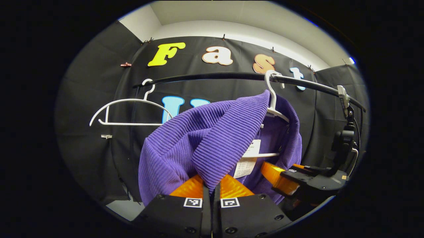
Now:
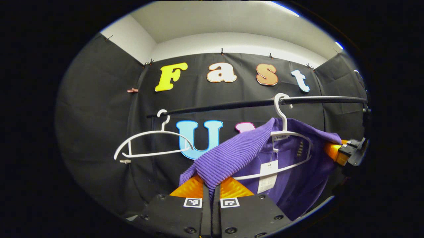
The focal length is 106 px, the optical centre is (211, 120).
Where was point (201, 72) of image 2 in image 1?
[197, 53]
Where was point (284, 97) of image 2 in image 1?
[276, 74]
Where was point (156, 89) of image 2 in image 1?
[149, 64]
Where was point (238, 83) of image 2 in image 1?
[233, 68]
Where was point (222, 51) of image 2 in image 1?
[223, 36]
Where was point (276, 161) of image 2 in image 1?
[259, 141]
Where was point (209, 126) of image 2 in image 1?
[196, 104]
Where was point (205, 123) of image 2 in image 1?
[192, 101]
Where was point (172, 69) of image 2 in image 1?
[169, 47]
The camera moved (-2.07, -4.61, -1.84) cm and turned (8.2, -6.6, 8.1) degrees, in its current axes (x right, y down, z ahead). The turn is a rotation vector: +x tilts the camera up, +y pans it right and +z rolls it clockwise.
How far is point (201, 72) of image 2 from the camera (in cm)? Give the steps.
Match in image 1: (197, 53)
Lens distortion: too large to triangulate
Depth ≈ 78.4 cm
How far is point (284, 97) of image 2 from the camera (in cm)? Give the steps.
Match in image 1: (276, 74)
Lens distortion: too large to triangulate
Depth ≈ 17.9 cm
